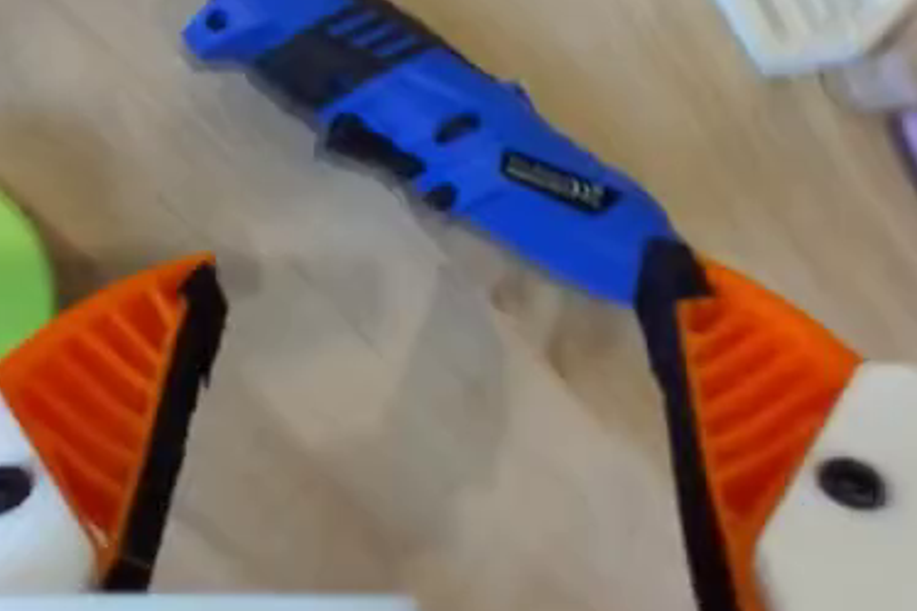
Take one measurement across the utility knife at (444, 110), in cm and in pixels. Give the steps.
Actual span ≈ 4.7 cm
Endpoints: (400, 182), (473, 65)
Span in the image = √((473 - 400)² + (182 - 65)²) = 138 px
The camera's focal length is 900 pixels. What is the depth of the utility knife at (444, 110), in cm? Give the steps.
Depth = focal length · actual span / span in the image = 900 · 4.7 / 138 = 30.7 cm
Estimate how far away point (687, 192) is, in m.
0.400
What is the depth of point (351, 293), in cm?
32.9
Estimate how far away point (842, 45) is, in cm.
37.5
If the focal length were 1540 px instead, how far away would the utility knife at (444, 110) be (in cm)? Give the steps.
Depth = focal length · actual span / span in the image = 1540 · 4.7 / 138 = 52.4 cm
